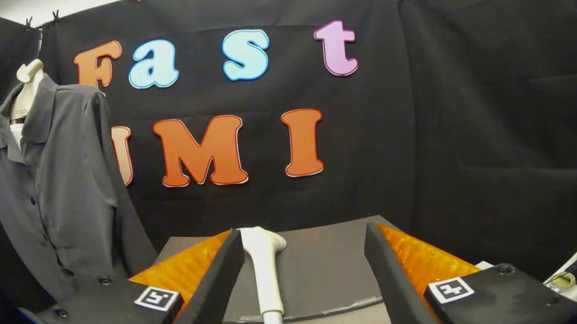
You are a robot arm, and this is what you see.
(1) does point (189, 210) exceed 200 centimetres in distance from the camera
Solution: no
(2) Next, the distance between point (387, 121) and the bench at (326, 275).
Solution: approximately 87.9 centimetres
(3) Is it more than 30 centimetres from the camera to the bench at (326, 275)?
Solution: yes
